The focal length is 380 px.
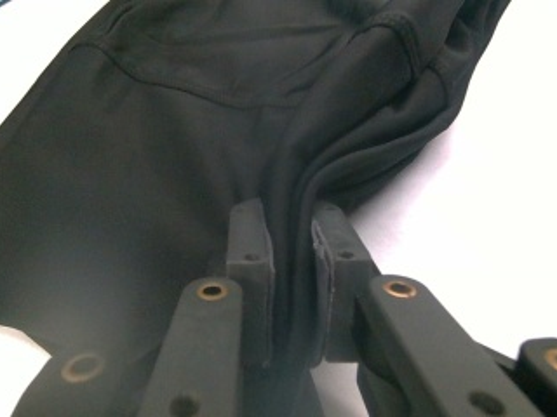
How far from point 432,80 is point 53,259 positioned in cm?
14.8

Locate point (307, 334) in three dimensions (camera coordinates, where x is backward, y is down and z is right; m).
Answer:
(-0.087, 0.029, 0.006)

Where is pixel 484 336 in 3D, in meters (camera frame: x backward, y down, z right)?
(-0.116, 0.038, 0.060)

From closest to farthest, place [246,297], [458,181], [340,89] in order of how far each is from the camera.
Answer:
[246,297] → [340,89] → [458,181]

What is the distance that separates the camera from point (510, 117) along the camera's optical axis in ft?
0.514

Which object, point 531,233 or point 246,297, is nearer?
point 246,297

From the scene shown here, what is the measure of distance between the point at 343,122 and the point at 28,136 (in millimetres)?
151

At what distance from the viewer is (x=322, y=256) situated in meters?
0.081

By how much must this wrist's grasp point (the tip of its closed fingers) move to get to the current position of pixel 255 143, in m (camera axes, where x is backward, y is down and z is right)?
(-0.042, -0.033, -0.010)

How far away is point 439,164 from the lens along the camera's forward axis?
14.8 cm

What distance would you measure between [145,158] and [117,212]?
1.15 inches

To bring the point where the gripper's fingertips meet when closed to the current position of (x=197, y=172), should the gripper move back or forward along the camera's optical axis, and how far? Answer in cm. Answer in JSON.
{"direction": "forward", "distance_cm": 3.7}

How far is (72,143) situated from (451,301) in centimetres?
16.8

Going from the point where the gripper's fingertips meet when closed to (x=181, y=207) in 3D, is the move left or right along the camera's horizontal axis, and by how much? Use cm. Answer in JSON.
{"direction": "left", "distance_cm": 3.6}

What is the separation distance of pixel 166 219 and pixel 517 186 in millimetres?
127

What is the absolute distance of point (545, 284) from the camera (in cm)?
12.1

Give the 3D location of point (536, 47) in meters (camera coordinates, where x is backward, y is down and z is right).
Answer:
(-0.175, -0.071, 0.113)

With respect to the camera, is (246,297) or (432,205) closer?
(246,297)

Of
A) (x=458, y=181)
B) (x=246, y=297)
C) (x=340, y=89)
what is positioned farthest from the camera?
(x=458, y=181)

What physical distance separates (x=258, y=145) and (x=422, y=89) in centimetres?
6.2

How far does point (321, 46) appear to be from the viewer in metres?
0.176

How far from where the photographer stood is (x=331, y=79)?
0.118 m

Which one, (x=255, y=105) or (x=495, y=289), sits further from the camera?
(x=255, y=105)

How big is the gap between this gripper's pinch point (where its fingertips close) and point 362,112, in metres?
0.045

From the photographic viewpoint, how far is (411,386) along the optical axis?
5.2 centimetres

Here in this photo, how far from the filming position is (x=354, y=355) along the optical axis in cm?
7.8

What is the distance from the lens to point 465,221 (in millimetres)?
136
